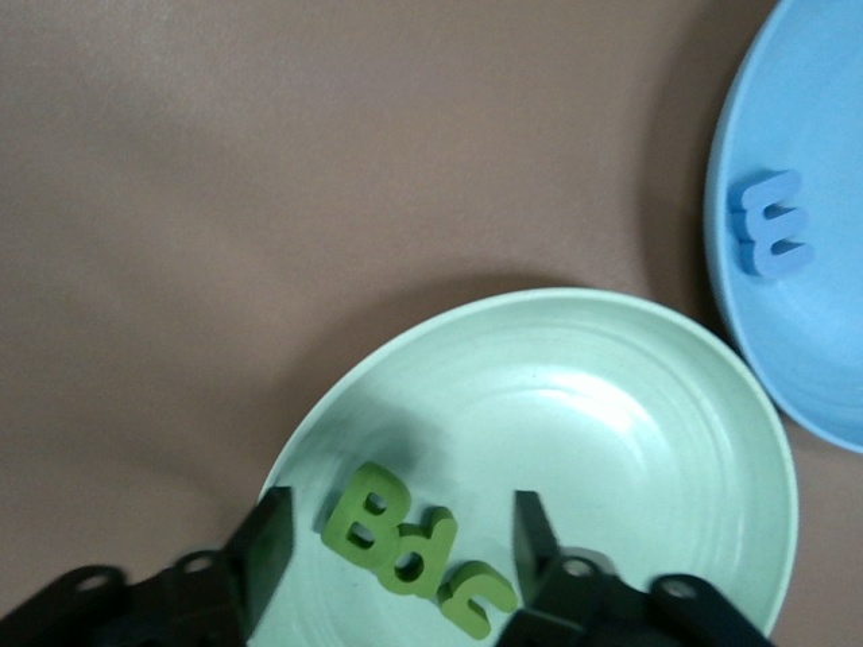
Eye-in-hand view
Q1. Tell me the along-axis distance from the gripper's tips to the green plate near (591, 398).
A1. The green plate near (591, 398): 2.9 centimeters.

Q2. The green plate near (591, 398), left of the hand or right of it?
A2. Easy: right.

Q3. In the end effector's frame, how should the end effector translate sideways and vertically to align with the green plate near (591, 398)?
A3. Shift 6.7 centimeters to the right and 3.5 centimeters up.

